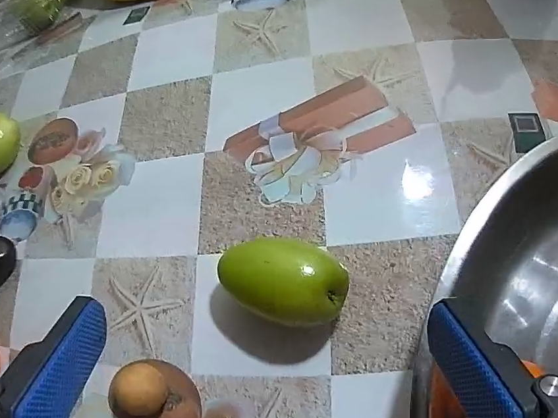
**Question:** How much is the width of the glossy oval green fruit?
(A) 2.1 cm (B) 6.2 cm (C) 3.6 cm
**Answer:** C

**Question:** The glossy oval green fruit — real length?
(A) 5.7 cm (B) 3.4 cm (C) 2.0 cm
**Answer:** A

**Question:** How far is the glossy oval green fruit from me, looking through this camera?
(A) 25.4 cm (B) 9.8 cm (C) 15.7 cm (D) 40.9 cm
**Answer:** C

